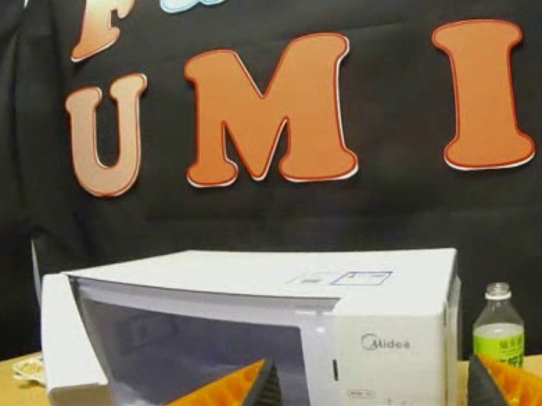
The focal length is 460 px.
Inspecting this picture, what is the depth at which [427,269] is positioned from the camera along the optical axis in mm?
389

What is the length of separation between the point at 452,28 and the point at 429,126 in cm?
20.5

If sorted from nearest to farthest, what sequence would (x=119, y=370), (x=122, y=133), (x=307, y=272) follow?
(x=307, y=272) < (x=119, y=370) < (x=122, y=133)

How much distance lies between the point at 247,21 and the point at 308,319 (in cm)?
71.6

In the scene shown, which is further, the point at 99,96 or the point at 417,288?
the point at 99,96

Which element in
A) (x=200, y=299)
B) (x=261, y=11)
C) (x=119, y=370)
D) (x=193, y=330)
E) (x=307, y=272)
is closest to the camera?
(x=200, y=299)

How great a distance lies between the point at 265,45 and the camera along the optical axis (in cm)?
80.0

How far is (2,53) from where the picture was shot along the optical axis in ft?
3.47

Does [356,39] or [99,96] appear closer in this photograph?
[356,39]

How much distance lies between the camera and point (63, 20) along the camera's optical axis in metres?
1.06

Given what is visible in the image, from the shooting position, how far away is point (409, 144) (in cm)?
69.4

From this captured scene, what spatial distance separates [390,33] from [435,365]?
0.64 meters

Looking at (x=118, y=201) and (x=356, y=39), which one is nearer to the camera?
(x=356, y=39)

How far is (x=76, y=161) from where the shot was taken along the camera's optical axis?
40.34 inches

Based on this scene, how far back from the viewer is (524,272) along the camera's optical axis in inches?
24.55

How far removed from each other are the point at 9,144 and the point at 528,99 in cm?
123.0

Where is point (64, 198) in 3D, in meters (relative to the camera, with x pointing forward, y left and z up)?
(1.060, 0.543, 0.001)

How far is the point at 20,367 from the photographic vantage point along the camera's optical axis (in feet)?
2.32

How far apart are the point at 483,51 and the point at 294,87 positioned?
0.34 metres

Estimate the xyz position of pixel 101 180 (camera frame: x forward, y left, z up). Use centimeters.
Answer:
(98.8, 40.4, 5.1)

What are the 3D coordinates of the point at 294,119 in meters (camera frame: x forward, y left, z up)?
(0.776, -0.040, 0.168)

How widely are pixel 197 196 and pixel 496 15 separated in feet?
2.24

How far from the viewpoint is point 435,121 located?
67.3 centimetres
